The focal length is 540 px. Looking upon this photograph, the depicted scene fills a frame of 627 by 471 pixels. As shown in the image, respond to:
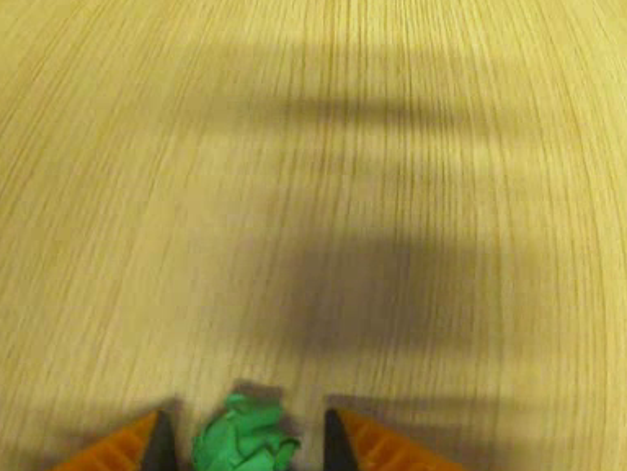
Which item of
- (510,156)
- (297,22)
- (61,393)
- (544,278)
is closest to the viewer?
(61,393)

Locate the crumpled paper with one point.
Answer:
[245,450]

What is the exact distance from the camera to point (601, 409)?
0.166 m

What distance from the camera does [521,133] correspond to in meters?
0.220

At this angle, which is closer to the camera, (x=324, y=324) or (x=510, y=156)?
(x=324, y=324)

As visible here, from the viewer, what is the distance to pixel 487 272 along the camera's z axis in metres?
0.189

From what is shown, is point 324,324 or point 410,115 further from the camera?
point 410,115

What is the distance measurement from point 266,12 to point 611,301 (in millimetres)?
223

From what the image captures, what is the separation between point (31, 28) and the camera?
24.2cm

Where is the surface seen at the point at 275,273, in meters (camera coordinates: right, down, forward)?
(-0.013, 0.015, 0.185)

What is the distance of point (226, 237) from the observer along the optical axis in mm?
191

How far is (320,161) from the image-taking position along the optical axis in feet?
0.680

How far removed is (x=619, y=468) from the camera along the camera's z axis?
156 millimetres

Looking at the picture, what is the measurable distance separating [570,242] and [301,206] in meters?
0.111

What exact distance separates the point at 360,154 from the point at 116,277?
0.358ft

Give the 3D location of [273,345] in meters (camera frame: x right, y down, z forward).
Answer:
(-0.013, 0.042, 0.173)

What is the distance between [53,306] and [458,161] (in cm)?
17.1

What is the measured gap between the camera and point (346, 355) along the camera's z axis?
173mm
